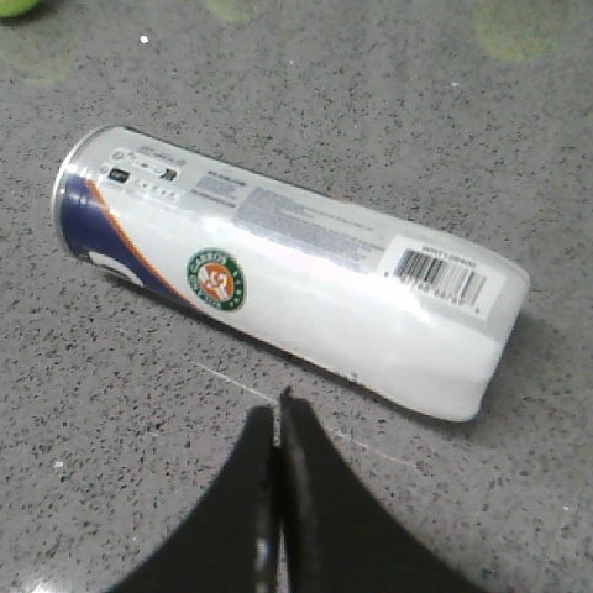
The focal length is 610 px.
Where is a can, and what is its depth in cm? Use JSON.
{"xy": [393, 303], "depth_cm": 23.1}
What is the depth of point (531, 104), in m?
0.382
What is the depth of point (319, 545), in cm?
7.0
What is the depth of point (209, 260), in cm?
25.9
